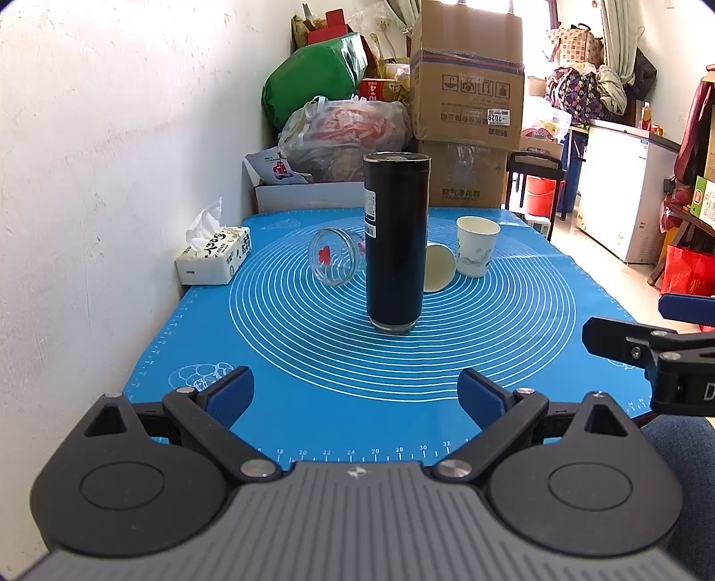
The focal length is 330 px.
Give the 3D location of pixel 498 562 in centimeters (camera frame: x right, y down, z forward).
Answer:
(2.1, 4.0, 3.4)

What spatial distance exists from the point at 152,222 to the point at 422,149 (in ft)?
2.176

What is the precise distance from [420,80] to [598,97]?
6.558 ft

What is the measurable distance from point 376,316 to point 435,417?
0.135 meters

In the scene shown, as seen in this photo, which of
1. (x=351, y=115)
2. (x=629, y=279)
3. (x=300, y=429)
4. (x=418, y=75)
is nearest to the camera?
(x=300, y=429)

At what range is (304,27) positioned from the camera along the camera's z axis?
1.098 metres

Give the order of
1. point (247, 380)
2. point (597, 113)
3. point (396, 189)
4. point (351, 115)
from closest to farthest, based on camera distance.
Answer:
point (247, 380), point (396, 189), point (351, 115), point (597, 113)

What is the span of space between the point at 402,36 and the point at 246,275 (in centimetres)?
177.5

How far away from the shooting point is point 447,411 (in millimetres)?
276

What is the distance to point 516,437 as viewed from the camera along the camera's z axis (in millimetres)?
69

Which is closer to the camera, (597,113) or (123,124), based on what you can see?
(123,124)

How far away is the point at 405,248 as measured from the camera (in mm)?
323

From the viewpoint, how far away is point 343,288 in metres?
0.465

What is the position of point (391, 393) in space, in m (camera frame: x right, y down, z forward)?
(0.029, 0.093, 0.298)

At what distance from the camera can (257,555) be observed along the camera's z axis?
0.121 ft

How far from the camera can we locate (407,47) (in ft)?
4.960

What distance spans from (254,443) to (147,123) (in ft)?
1.402

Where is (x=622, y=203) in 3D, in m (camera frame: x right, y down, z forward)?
(1.618, -0.554, 1.525)

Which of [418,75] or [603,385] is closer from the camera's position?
[603,385]

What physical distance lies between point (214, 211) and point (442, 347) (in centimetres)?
42.3

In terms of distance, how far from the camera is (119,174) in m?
0.309

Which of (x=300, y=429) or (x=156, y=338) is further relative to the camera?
(x=156, y=338)

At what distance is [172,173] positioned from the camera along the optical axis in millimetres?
435
